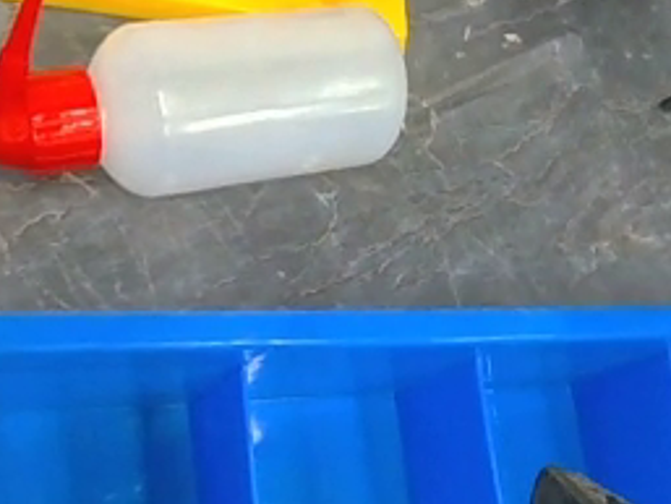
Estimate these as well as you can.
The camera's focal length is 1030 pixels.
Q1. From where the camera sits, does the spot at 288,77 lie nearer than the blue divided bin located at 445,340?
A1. No.

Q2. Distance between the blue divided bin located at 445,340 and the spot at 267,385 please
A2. Approx. 66 millimetres.

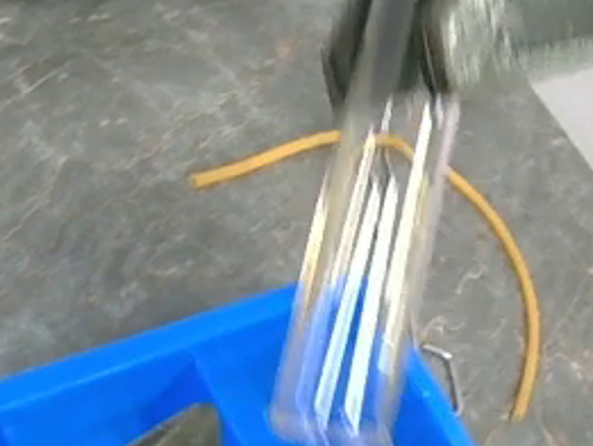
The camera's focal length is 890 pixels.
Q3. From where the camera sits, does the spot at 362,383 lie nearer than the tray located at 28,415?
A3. Yes.

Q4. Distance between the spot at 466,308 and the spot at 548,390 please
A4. Approx. 79 millimetres.

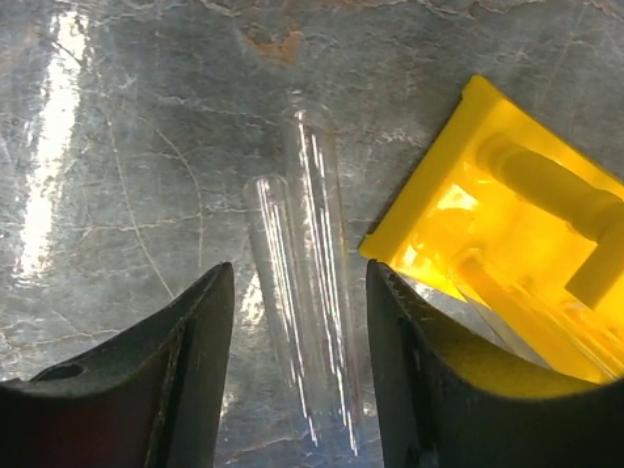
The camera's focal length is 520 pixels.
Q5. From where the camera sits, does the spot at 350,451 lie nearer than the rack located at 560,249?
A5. No.

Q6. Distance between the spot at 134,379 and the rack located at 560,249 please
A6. Approx. 190 millimetres.

